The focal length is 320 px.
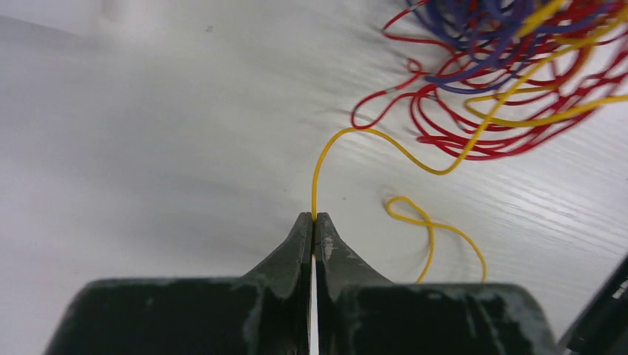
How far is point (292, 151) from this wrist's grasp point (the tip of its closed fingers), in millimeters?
35

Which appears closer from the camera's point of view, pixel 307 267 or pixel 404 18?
pixel 307 267

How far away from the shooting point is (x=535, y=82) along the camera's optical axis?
145 mm

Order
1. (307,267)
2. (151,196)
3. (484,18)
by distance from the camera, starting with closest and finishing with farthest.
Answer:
(307,267)
(484,18)
(151,196)

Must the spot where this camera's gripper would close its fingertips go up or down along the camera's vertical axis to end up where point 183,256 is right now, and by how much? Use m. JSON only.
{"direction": "down", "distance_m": 0.024}

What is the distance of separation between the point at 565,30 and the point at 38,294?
0.910ft

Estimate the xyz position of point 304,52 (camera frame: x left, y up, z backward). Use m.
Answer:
(0.007, 0.056, -0.143)

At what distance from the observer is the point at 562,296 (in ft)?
0.671

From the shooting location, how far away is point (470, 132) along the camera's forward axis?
0.527ft

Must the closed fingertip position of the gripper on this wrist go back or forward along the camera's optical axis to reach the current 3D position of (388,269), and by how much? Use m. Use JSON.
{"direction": "forward", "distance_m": 0.038}

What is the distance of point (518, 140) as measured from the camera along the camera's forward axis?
162mm

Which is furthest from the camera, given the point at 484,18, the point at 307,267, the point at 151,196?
the point at 151,196

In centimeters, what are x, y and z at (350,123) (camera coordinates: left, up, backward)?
(-1.5, 2.7, -15.5)

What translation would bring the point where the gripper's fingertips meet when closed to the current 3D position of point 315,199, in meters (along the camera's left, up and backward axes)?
(0.000, 0.008, -0.018)

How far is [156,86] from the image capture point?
0.143 meters

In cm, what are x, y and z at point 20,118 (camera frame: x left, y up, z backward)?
(13.5, 2.7, -14.4)

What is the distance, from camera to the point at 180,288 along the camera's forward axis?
33 mm

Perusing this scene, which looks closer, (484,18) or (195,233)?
(484,18)

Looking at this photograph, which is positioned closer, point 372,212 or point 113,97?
point 113,97

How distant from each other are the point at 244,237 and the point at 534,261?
0.173 metres

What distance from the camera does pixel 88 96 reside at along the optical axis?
0.142 metres

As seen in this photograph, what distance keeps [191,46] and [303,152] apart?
0.069 meters

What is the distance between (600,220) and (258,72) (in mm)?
210

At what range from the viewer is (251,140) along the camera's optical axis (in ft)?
0.508

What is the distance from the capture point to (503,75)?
0.149 meters

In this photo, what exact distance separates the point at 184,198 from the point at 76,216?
0.056 meters
